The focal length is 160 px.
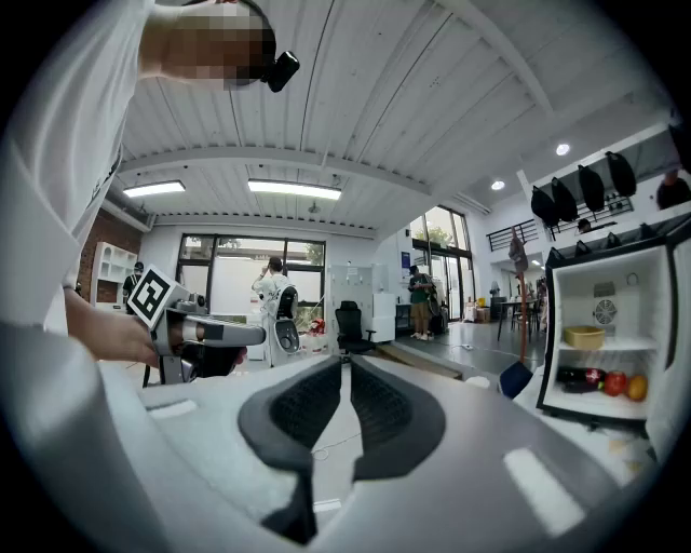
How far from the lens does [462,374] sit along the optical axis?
165.4 cm

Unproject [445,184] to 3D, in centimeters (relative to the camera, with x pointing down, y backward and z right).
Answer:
(-131.3, -195.8, 142.6)

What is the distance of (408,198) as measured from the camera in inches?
100.54

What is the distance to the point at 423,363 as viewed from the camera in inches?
83.32

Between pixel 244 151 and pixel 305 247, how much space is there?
239.7cm

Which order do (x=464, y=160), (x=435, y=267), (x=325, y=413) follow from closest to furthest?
(x=325, y=413) < (x=464, y=160) < (x=435, y=267)

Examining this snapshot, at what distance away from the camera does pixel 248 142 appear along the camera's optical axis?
142.5 cm

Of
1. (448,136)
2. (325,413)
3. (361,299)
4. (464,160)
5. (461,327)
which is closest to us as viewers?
(325,413)

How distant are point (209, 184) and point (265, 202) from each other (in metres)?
1.024

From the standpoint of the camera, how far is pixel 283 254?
3553 mm

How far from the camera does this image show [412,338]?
10.871ft

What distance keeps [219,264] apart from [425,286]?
15.035 feet

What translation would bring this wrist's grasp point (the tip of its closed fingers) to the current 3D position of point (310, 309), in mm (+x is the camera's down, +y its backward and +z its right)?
(717, -3454, -800)

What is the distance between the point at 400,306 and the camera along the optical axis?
385.2 cm

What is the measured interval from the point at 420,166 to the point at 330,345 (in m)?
3.333

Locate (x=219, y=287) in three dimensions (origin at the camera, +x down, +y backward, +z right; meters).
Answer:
(0.279, -3.048, -2.783)

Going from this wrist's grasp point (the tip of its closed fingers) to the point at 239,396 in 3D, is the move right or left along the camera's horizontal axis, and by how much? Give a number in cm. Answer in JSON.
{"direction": "left", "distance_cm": 3.4}

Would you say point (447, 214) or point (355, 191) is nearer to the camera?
point (355, 191)

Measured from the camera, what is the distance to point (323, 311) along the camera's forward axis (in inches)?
143.48

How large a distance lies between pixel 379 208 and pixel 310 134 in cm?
187.1

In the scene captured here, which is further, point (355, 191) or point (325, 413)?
point (355, 191)

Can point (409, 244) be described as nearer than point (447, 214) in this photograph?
Yes

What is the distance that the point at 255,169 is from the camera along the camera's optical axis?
1873mm

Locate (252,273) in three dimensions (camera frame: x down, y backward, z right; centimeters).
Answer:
(-3.0, -330.7, -208.4)

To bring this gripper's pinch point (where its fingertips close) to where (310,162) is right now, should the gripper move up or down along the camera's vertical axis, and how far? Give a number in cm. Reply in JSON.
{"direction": "up", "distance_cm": 140.9}

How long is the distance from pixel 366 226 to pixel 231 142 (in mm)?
3052

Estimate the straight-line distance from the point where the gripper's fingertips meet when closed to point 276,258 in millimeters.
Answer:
2243
